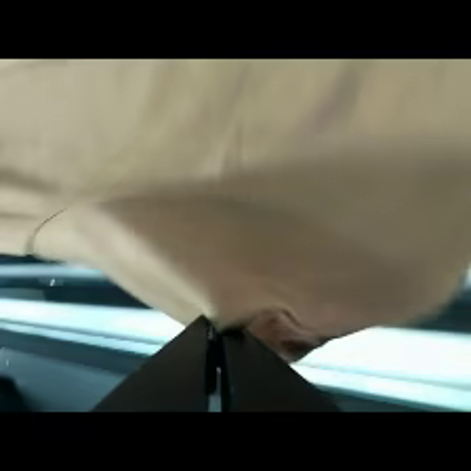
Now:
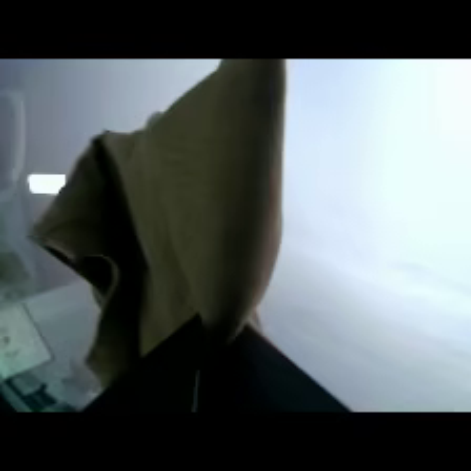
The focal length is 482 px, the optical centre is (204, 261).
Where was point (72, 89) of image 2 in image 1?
out of view
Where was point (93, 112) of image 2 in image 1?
out of view
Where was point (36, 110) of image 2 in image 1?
out of view
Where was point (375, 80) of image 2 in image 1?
out of view
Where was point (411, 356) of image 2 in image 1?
out of view
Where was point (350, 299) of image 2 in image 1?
out of view
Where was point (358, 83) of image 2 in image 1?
out of view
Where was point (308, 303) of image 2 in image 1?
out of view
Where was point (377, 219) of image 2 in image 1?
out of view
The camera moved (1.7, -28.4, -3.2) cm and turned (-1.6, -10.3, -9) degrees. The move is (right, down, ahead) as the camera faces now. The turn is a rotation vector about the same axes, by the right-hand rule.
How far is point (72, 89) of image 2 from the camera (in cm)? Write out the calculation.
Match in image 1: out of view, so can't triangulate
Depth by eye ~ 39.9 cm
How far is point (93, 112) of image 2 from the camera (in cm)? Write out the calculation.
Match in image 1: out of view, so can't triangulate
Depth by eye ~ 37.9 cm
